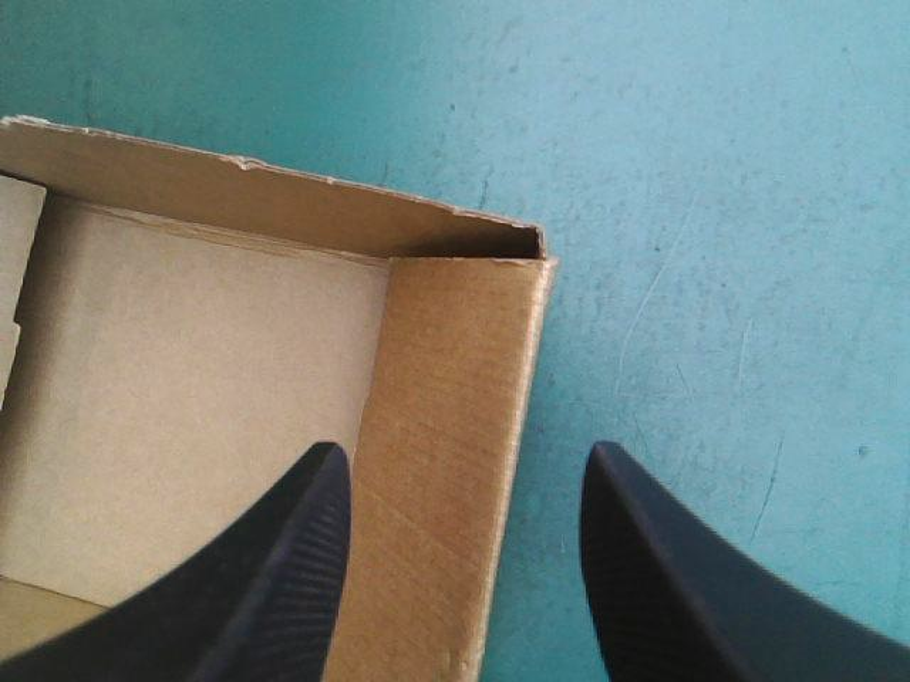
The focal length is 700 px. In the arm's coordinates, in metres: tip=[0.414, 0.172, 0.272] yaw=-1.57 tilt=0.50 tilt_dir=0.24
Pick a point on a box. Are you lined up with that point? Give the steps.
Box: at (222, 313)
Going straight down, the gripper lands at: (491, 457)
Gap right in the image ~ -0.125 m
Gap up in the image ~ 0.050 m
Image right, in the arm's axes = (cos(yaw), sin(yaw)) = (cos(-1.57), sin(-1.57)) = (0.001, -1.000)
Image up, in the arm's axes = (-sin(yaw), cos(yaw)) = (1.000, 0.001)
Move = gap right * image right + gap up * image up = -0.125 * (0.001, -1.000) + 0.050 * (1.000, 0.001) = (0.050, 0.125) m
Goal = tip + move = (0.414, 0.172) + (0.050, 0.125) = (0.464, 0.297) m
Length of the move = sqrt(0.050**2 + 0.125**2) = 0.135 m
Lined up (within 0.02 m)? 0.135 >= 0.02, so no
